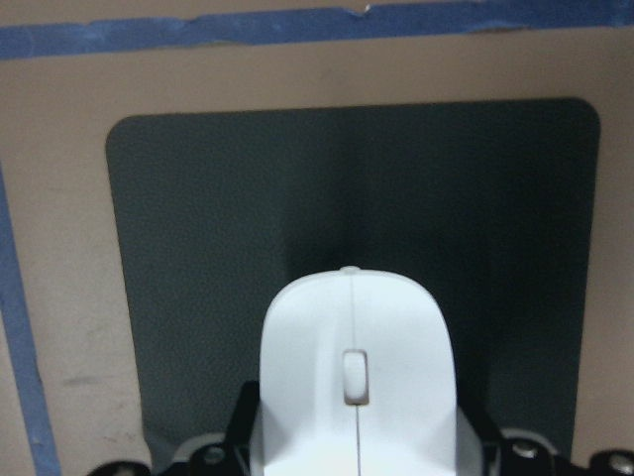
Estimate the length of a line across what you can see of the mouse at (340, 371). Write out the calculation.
True size ≈ 5.7 cm
Edges: (260, 371), (454, 371)
Apparent size = 454 − 260 = 194 px
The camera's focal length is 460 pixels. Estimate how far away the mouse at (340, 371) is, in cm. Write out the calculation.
Depth = focal length × true size / apparent size = 460 × 5.7 / 194 = 13.5 cm
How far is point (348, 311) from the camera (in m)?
0.14
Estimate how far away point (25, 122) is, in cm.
15.3
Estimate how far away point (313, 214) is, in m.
0.16
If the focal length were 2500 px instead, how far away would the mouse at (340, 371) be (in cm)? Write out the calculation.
Depth = focal length × true size / apparent size = 2500 × 5.7 / 194 = 73.5 cm
